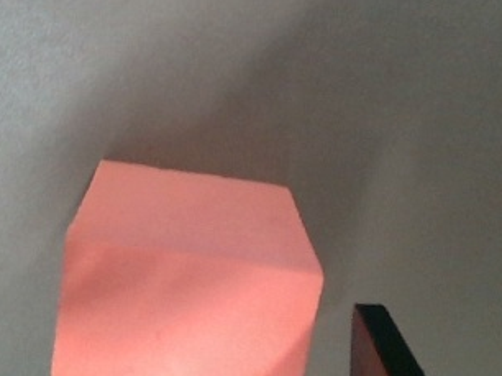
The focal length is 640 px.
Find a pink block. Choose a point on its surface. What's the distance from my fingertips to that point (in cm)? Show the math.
Where the fingertips would meet: pixel (165, 336), depth ~ 16.4 cm
Pink block: pixel (194, 278), depth ~ 15.1 cm
Forward = object depth - fingertip depth = 15.1 - 16.4 = -1.3 cm
Right of the fingertips ~ 0.8 cm
Down from the fingertips ~ -1.9 cm
Straight-line distance = sqrt(forward**2 + right**2 + down**2) = sqrt((-1.3)**2 + 0.8**2 + (-1.9)**2) = 2.4 cm
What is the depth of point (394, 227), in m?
0.21
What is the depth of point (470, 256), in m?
0.22
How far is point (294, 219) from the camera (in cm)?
18.3
